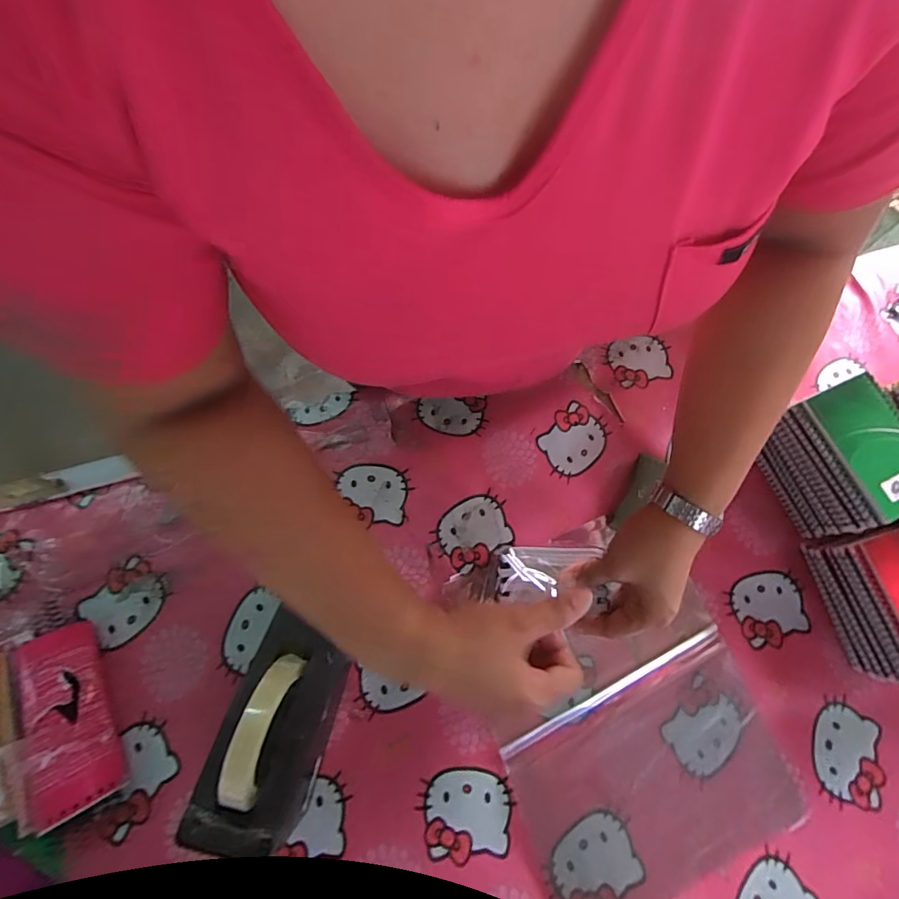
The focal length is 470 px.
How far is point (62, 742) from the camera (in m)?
0.411
